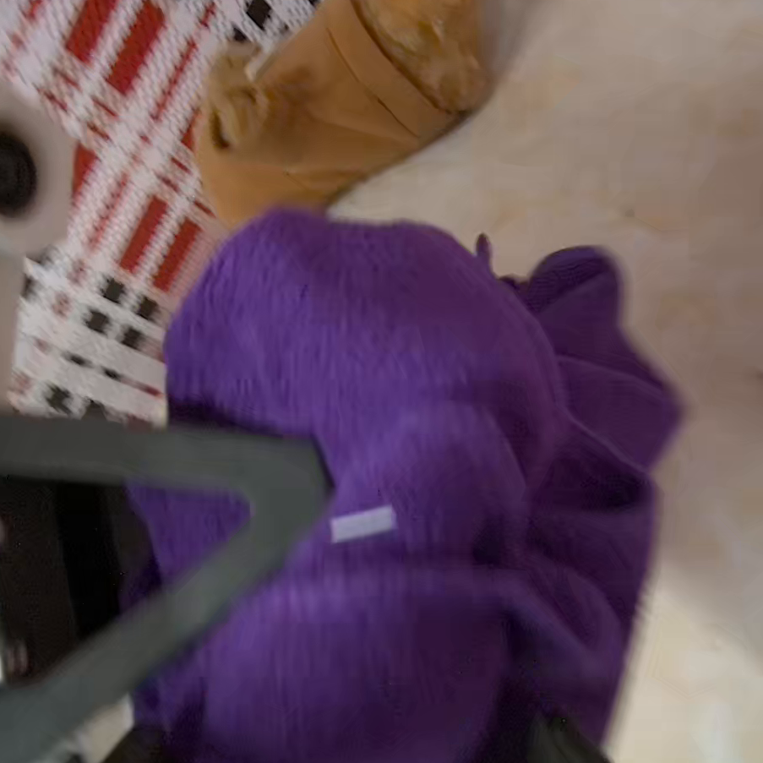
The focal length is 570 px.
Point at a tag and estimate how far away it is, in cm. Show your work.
Position in the image: (361, 524)
Opposite edges: (330, 532), (395, 516)
Size in the image = √((395 - 330)² + (532 - 516)²) = 67 px
Real size ≈ 1.1 cm
Depth = focal length × real size / size in the image = 570 × 1.1 / 67 = 9.4 cm
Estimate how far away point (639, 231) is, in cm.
27.6
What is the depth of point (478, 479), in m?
0.085
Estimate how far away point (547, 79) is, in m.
0.344
